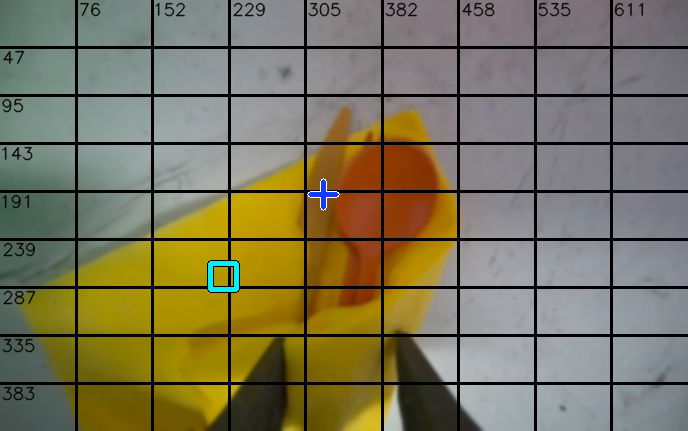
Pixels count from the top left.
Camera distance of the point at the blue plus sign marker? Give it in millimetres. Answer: About 108 mm from the camera.
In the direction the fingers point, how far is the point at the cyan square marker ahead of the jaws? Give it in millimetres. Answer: 25 mm more.
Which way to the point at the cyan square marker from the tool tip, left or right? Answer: Easy: left.
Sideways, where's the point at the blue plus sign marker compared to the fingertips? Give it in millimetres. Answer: It comes to 6 mm to the left.
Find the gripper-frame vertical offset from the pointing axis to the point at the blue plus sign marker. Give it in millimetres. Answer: Target offset 44 mm up.
